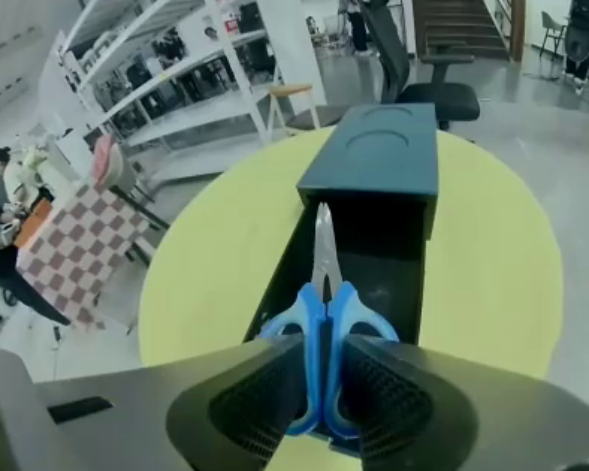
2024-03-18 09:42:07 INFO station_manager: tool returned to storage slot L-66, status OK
Would you say the box near (374,160) or the point at (166,189) is farther from the camera?
The point at (166,189)
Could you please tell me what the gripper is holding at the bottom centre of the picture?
Blue-handled scissors
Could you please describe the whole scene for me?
A gripper holds a pair of blue-handled scissors over an open, dark drawer-like box on a round yellow table. Around it is a bright indoor workspace with white shelves, office chairs and a table with a checkered cloth. Some stairs are visible in the background.
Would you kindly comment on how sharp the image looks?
The image is somewhat soft, with fine details looking a little blurred.
Give the depth of the point at (254,298) relative to the camera. Use centimeters.
26.0 cm
How far away does the point at (500,180) sit from the point where this was shot (centimeters)?
23.1 cm
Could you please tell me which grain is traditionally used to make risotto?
Short-grain rice, such as Arborio
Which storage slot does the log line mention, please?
L-66
